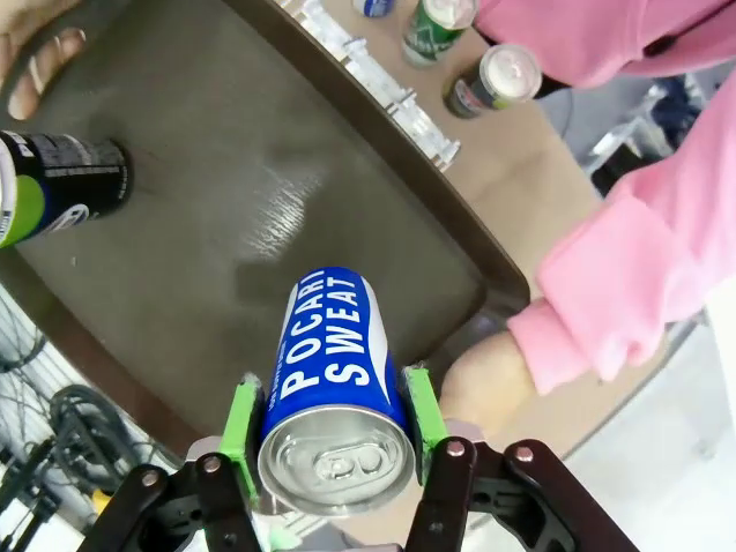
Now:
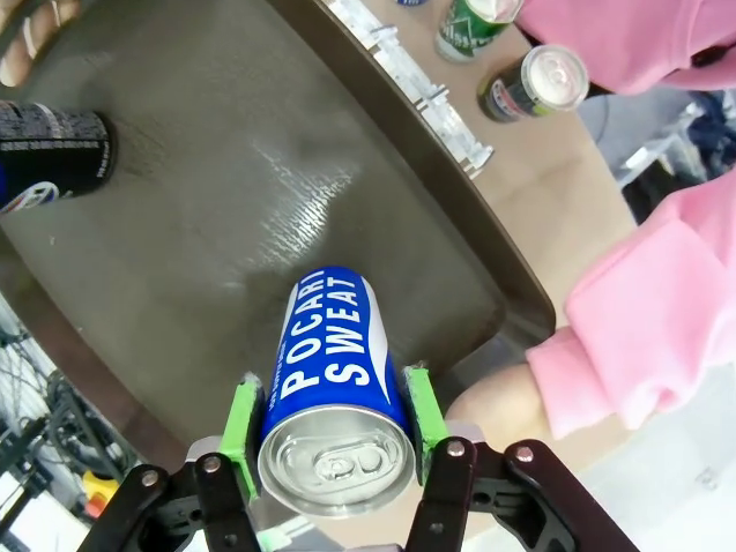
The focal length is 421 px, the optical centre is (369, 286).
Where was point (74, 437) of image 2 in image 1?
[81, 456]
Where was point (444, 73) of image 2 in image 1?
[411, 77]
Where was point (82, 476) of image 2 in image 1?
[91, 495]
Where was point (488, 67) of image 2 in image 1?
[451, 69]
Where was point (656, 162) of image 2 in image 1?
[623, 146]
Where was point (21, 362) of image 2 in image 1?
[23, 387]
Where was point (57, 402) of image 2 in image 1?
[61, 423]
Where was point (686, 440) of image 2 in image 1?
[679, 413]
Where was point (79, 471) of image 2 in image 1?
[87, 491]
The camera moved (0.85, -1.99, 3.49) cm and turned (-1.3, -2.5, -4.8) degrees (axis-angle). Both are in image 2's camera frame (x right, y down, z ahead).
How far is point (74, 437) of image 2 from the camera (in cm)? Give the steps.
Same point in image 1: (81, 456)
Lens distortion: too large to triangulate
Depth ≈ 64.4 cm
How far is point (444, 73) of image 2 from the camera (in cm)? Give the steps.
Same point in image 1: (411, 77)
Lens distortion: too large to triangulate
Depth ≈ 39.4 cm
